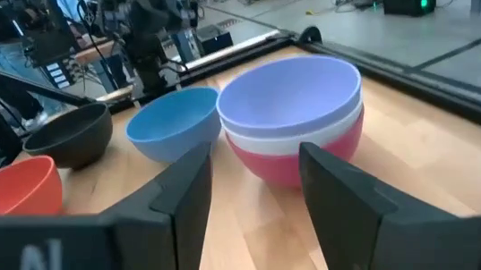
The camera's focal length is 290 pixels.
Relative to the hand, does the blue bowl near column 175, row 123 fall on the left or right? Tell me briefly. Answer: Left, as far as I can tell.
Relative to the hand, does the lavender bowl near column 296, row 95 fall on the left or right? Tell me briefly. Answer: Right, as far as I can tell.
Relative to the hand, does the black bowl near column 71, row 139 fall on the left or right? Tell me briefly. Answer: Left, as far as I can tell.
How far forward is the lavender bowl near column 296, row 95, measured from the fingertips along where the gripper points in millimetres? Answer in a sentence. Answer: The lavender bowl near column 296, row 95 is 256 mm ahead.
Looking at this photo, what's the depth of the black bowl near column 71, row 139 in millimetres? Tell me briefly. Answer: 457 mm or so.
